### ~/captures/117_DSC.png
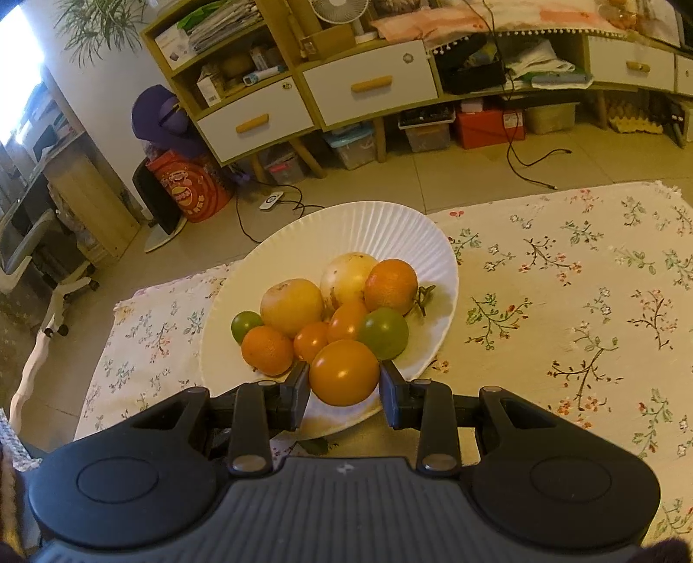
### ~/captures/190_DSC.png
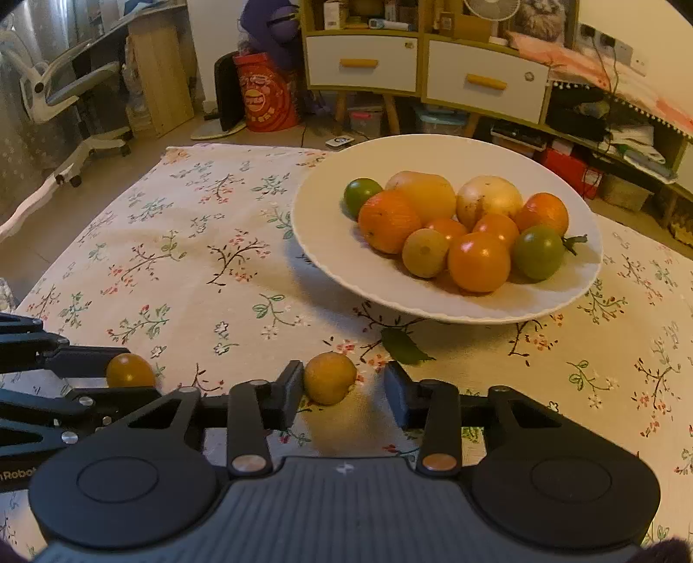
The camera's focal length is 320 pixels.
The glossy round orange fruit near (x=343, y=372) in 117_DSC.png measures 3.1 cm across.
